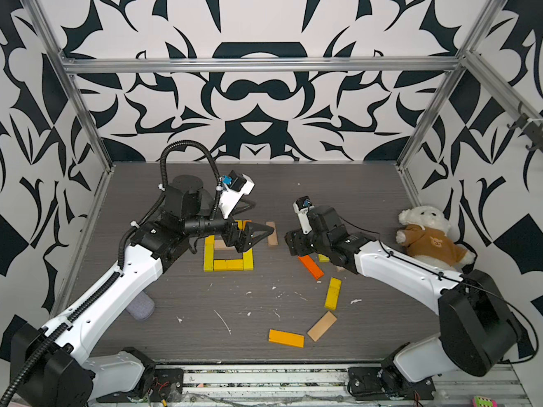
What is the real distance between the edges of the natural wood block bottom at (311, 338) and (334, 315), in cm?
8.9
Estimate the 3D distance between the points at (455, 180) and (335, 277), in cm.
49.0
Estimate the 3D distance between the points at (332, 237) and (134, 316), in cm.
56.2
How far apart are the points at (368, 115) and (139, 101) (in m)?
0.80
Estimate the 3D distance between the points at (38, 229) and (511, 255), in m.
1.25
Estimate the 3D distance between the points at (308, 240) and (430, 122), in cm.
69.4
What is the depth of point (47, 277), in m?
0.91
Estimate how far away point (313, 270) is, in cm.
93.8
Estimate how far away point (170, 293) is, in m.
0.91
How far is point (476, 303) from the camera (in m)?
0.49
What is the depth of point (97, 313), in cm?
43.9
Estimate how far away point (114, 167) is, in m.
1.24
